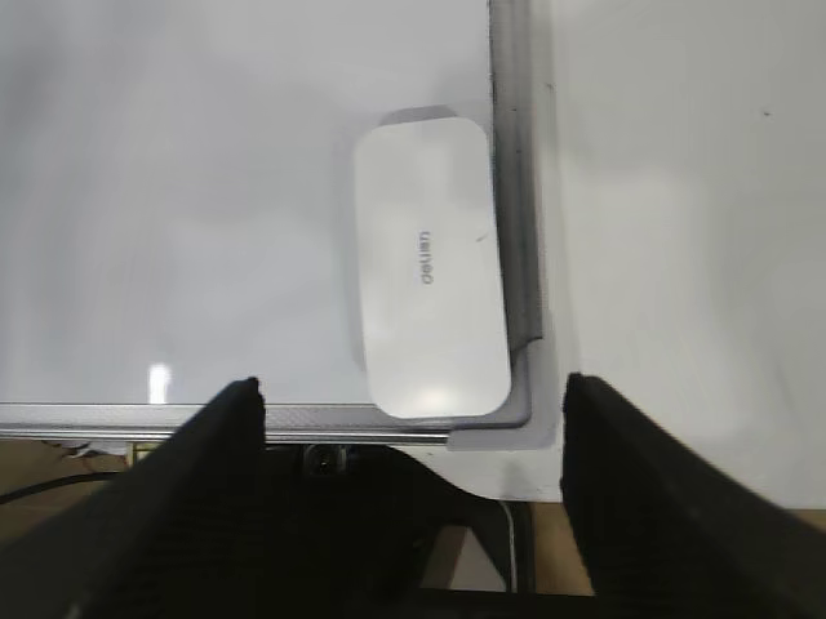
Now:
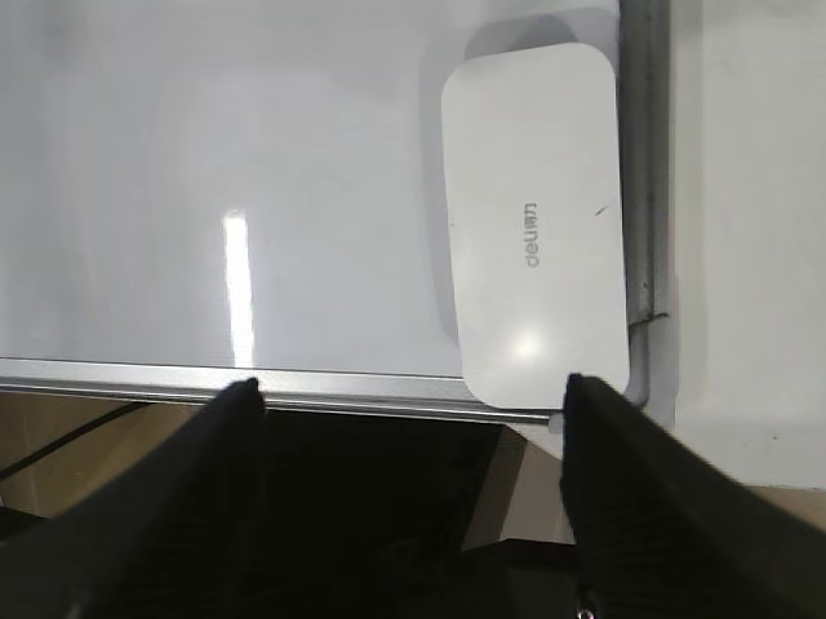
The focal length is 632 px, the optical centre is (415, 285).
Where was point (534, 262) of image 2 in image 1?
[429, 280]
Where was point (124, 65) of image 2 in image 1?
[80, 137]
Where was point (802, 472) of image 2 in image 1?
hidden
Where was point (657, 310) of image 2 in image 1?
[533, 334]
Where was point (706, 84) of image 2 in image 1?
[561, 159]
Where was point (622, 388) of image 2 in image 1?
[504, 391]
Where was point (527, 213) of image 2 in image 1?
[422, 239]
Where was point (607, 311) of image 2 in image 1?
[488, 321]
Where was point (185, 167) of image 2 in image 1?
[124, 222]
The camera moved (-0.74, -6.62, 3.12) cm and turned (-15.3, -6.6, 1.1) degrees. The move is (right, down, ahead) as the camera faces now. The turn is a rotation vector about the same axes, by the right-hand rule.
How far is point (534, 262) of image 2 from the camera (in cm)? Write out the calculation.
In image 1: (429, 280)
Lens distortion: small
Without the rotation = (429, 280) rotated by (15.3, 6.6, -1.1) degrees = (503, 105)
Shift in y = 105 − 262 = -157 px
Pixels from centre = 105 − 285 = -180 px
Depth = (focal length × move down − pixels from centre × move ahead) / shift = (632 × (-6.62) − (-180) × 3.12) / (-157) = (-4183.84 − (-561.6)) / (-157) = -3622.24 / (-157) = 23.1 cm
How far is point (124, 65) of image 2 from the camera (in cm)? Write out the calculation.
In image 1: (80, 137)
Lens distortion: small
Without the rotation = (80, 137) rotated by (15.3, 6.6, -1.1) degrees = (136, -37)
Shift in y = -37 − 65 = -102 px
Pixels from centre = -37 − 285 = -322 px
Depth = (focal length × move down − pixels from centre × move ahead) / shift = (632 × (-6.62) − (-322) × 3.12) / (-102) = (-4183.84 − (-1004.64)) / (-102) = -3179.2 / (-102) = 31.2 cm
